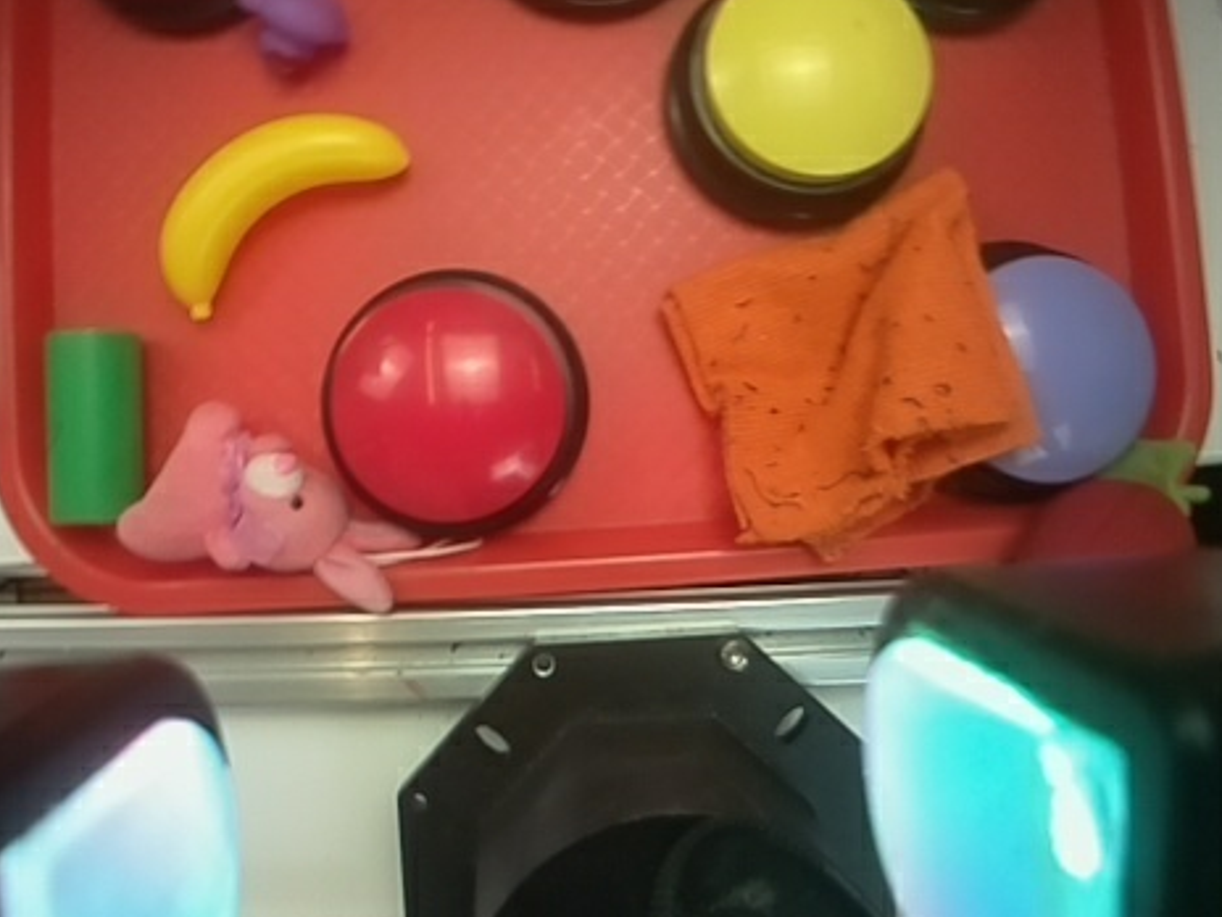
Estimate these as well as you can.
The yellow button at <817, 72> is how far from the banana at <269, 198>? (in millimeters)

I'd say 174 millimeters.

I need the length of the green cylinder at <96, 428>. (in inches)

Best guess, 2 inches.

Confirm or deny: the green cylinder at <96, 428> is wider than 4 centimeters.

No.

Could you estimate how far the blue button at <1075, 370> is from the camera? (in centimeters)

The blue button at <1075, 370> sits about 26 centimeters away.

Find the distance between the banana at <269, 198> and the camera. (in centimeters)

The depth is 27 centimeters.

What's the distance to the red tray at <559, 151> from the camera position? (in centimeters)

Looks like 29 centimeters.

